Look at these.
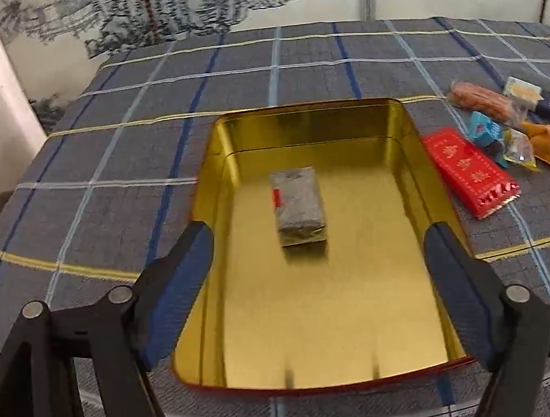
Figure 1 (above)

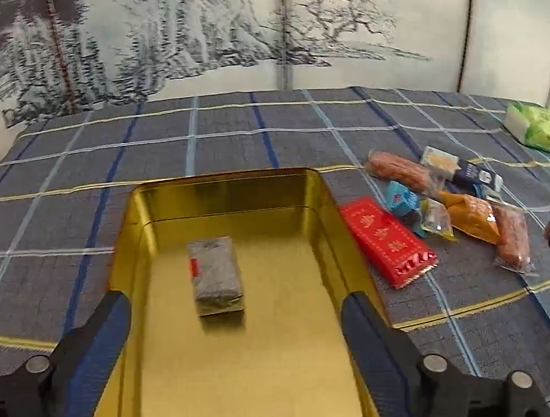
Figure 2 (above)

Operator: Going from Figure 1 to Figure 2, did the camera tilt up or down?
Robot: up
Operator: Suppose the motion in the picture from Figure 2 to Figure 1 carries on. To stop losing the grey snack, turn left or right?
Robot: right
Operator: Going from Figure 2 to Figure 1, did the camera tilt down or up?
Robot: down
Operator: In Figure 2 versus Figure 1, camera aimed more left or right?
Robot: right
